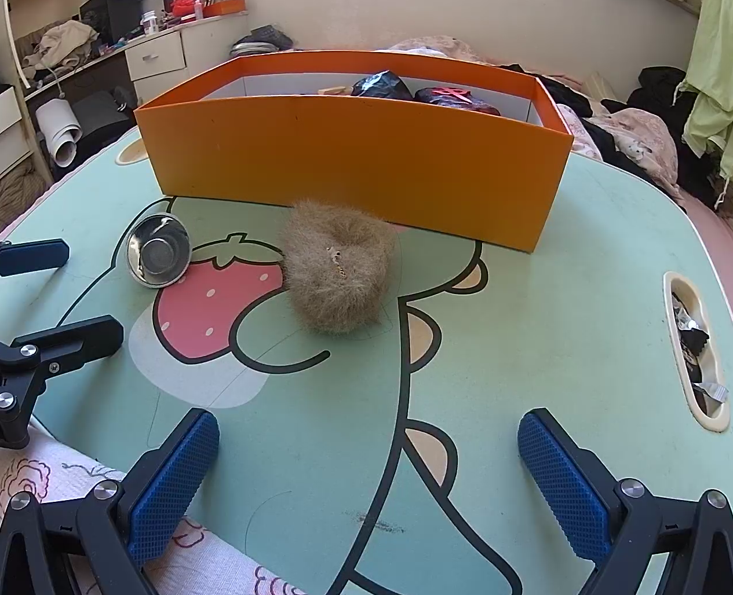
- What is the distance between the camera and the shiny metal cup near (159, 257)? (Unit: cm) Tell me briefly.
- Looks like 15.5 centimeters.
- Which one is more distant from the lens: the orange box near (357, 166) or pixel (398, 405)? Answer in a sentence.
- My answer is the orange box near (357, 166).
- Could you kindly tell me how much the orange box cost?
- Sorry, the photo can't tell me that.
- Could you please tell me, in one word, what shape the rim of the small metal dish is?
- Round
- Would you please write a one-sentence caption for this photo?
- A fluffy brown ball and a small metal dish sit in front of an orange box on a pale green table with a cartoon design.
